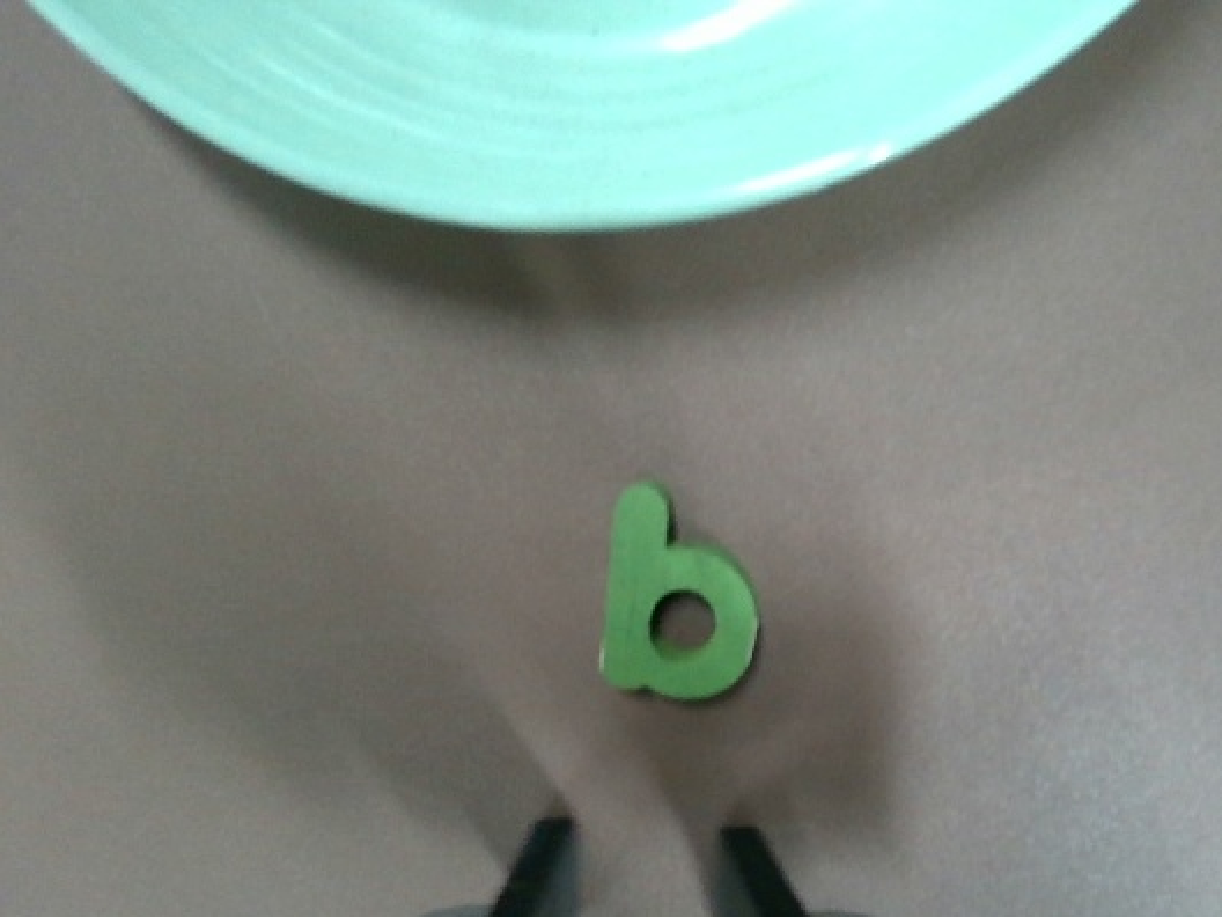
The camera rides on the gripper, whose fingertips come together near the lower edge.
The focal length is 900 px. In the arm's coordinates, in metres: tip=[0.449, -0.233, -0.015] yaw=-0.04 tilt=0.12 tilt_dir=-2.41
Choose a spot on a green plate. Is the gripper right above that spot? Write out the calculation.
Green plate: at (503, 114)
Spot straight below the gripper: (652, 904)
Gap right in the image ≈ -0.014 m
Gap up in the image ≈ 0.131 m
Image right, in the arm's axes = (cos(yaw), sin(yaw)) = (cos(-0.04), sin(-0.04)) = (0.999, -0.040)
Image up, in the arm's axes = (-sin(yaw), cos(yaw)) = (0.040, 0.999)
Move = gap right × image right + gap up × image up = -0.014 × (0.999, -0.040) + 0.131 × (0.040, 0.999) = (-0.009, 0.131) m
Goal = tip + move = (0.449, -0.233) + (-0.009, 0.131) = (0.440, -0.102) m
Length of the move = √((-0.009)² + 0.131²) = 0.131 m
Lined up (within 0.02 m)? 0.131 ≥ 0.02, so no
